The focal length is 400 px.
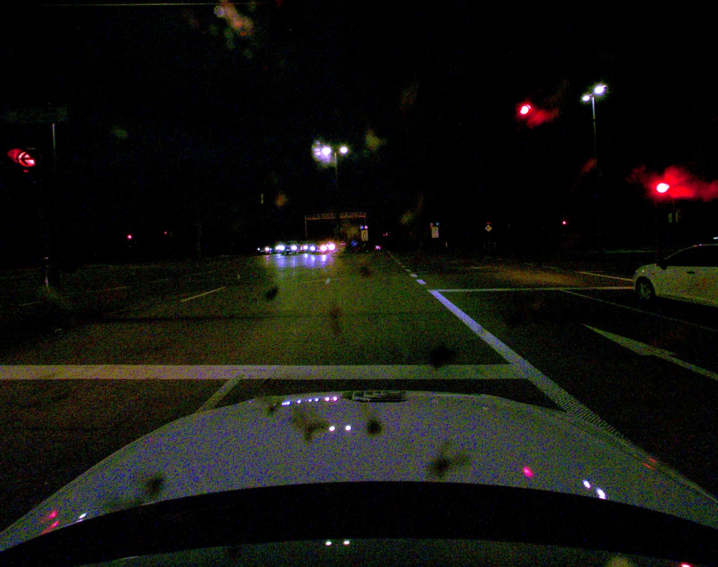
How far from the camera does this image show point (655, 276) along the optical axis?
28.6 feet

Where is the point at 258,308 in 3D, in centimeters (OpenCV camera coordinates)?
(-231, 57, 942)

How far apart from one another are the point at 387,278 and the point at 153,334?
10.2 meters

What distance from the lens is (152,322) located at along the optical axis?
797cm

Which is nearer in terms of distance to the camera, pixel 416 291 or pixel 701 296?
pixel 701 296

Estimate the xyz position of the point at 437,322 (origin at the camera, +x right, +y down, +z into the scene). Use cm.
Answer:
(146, 70, 747)

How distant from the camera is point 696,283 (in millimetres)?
7592

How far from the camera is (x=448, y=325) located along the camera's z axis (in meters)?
7.21

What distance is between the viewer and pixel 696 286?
7595 mm

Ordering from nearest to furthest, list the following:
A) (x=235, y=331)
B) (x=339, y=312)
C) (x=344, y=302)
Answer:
1. (x=235, y=331)
2. (x=339, y=312)
3. (x=344, y=302)

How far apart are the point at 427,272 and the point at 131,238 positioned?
41256mm

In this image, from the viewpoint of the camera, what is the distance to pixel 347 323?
25.0 ft

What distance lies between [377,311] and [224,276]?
483 inches

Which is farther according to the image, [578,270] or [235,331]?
[578,270]

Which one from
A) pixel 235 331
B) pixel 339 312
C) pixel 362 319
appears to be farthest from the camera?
pixel 339 312

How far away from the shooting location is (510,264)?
23.4 m

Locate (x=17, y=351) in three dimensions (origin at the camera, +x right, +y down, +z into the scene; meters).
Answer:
(-4.90, 0.95, 6.01)

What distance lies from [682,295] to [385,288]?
743 centimetres

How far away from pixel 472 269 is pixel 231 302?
1304 cm

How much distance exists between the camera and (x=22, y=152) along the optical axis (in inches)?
292

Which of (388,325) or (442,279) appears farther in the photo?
(442,279)

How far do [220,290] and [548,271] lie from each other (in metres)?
14.0

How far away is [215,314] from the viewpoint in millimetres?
8742
